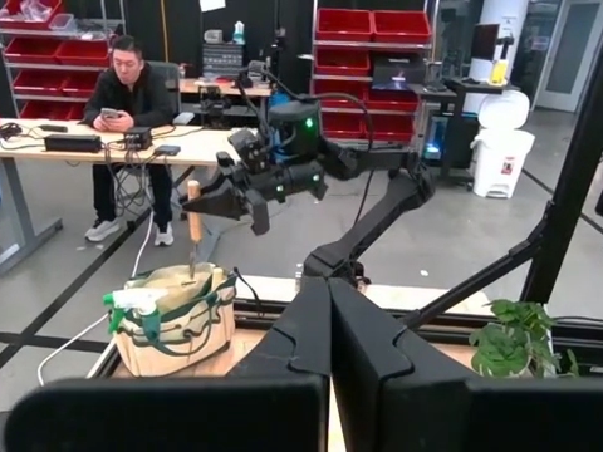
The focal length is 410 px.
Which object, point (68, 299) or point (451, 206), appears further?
point (451, 206)

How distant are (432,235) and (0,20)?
16.043 feet

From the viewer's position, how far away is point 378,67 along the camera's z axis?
423.2 centimetres

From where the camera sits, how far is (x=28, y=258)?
2.582 m

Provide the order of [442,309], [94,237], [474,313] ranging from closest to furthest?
[442,309], [474,313], [94,237]

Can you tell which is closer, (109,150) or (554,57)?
(109,150)

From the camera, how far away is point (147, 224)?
3077mm

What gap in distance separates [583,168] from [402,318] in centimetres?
39.3

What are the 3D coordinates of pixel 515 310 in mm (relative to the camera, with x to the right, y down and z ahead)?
(362, 143, 691)

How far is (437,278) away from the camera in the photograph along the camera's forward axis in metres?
2.596

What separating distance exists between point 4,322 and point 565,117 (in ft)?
21.779

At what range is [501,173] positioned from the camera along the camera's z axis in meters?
3.680

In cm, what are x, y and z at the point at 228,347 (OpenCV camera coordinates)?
(-13.6, 22.3, 74.3)

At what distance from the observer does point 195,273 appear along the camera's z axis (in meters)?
0.737

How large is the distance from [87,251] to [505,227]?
3155 millimetres

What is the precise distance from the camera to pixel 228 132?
254.3 cm

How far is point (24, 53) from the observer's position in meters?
4.409
